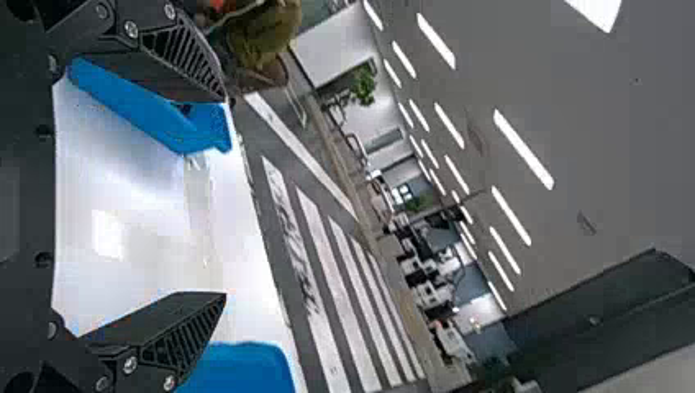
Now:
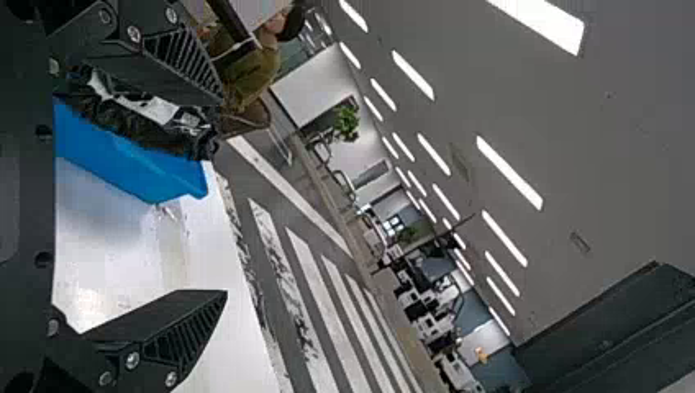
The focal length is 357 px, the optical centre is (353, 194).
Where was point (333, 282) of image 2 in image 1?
[338, 244]
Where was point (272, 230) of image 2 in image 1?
[283, 188]
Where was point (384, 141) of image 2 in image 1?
[400, 108]
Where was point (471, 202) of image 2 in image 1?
[482, 177]
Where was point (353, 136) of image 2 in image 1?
[369, 101]
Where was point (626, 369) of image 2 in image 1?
[608, 345]
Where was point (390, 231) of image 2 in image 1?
[398, 199]
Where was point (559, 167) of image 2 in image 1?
[575, 149]
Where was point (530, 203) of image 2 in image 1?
[541, 183]
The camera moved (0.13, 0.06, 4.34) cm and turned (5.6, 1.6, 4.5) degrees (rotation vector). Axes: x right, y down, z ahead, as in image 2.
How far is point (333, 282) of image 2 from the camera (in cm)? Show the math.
In image 1: (338, 244)
Lens distortion: small
Corrected for the turn = (338, 244) rotated by (-5.6, -1.6, -4.5) degrees = (333, 282)
Shift in x = 333 - 333 = 0 px, too small to triangulate
Depth ~ 447.2 cm
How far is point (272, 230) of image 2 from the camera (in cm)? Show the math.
In image 1: (283, 188)
Lens distortion: small
Corrected for the turn = (283, 188) rotated by (-5.6, -1.6, -4.5) degrees = (273, 229)
Shift in x = 273 - 272 = 1 px, too small to triangulate
Depth ~ 351.9 cm
